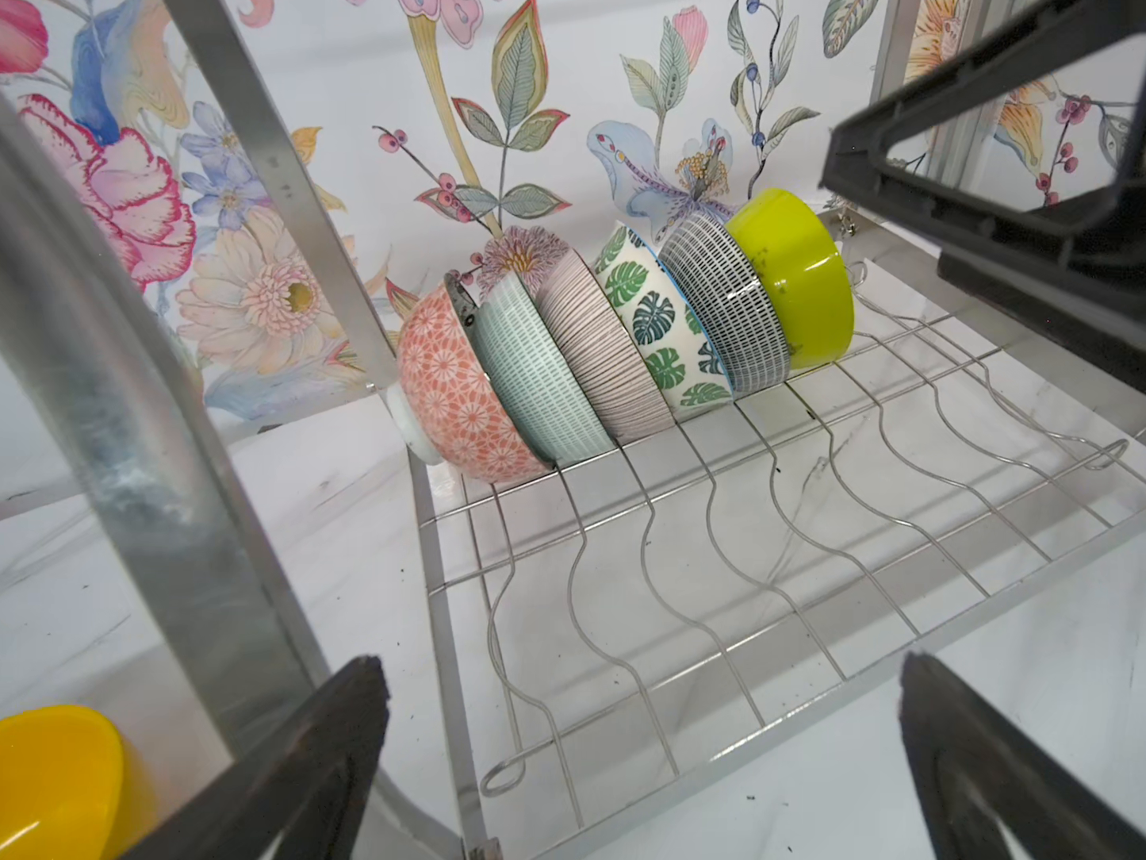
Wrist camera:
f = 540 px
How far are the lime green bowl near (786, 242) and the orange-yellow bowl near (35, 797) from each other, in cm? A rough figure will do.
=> around 41 centimetres
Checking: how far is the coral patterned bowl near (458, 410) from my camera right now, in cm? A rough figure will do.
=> around 25 centimetres
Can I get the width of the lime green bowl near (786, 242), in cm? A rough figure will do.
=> around 4 centimetres
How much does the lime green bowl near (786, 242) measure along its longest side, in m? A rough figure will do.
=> around 0.10 metres
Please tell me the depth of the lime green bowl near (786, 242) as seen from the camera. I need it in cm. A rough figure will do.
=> around 30 centimetres
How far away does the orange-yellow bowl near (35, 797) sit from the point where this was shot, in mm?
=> around 223 millimetres
